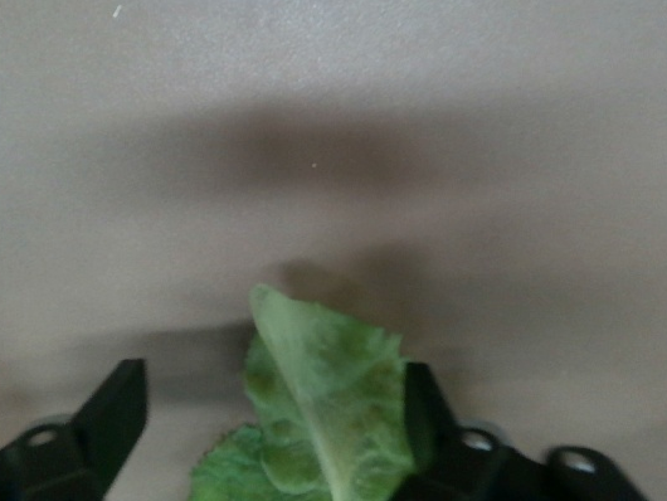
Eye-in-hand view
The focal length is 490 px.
Q1. How far left or right of the fingertips is the lettuce at (x=324, y=378)? Tell me briefly.
A1. About 1.4 centimetres right, I think.

